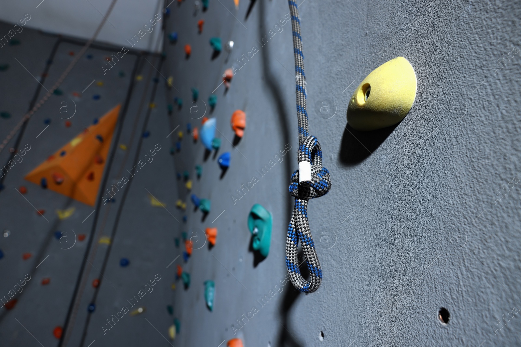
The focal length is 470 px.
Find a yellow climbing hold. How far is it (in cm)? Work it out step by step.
Position in the image: (383, 96)
Opposite edges: (354, 128), (411, 65)
Span in pixels = √((411 - 354)² + (128 - 65)²) = 85 px
True span ≈ 9.0 cm
Distance = focal length × true span / span in pixels = 470 × 9.0 / 85 = 49.8 cm
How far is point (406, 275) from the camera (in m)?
0.479
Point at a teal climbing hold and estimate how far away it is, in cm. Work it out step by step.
Position in the image: (260, 229)
Opposite edges: (257, 203), (264, 257)
Span in pixels = √((264 - 257)² + (257 - 203)²) = 54 px
True span ≈ 9.0 cm
Distance = focal length × true span / span in pixels = 470 × 9.0 / 54 = 78.3 cm
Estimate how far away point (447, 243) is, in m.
0.441
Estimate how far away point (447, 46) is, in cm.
45.5
